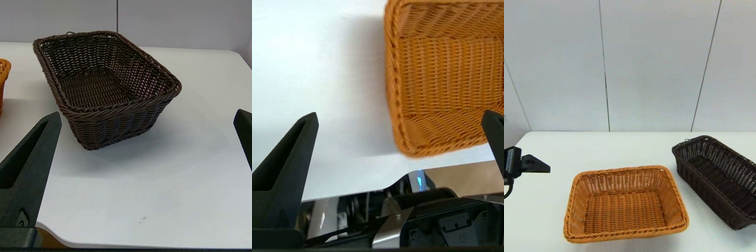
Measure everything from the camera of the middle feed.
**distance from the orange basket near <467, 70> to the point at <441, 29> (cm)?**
8.8 cm.

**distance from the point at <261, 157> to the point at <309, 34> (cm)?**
17.3 cm.

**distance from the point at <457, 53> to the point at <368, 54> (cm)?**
14.9 cm.

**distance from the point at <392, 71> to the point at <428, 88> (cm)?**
12.4 cm.

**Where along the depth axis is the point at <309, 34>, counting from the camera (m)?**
0.298 m.

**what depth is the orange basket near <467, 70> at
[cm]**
37.1 cm.

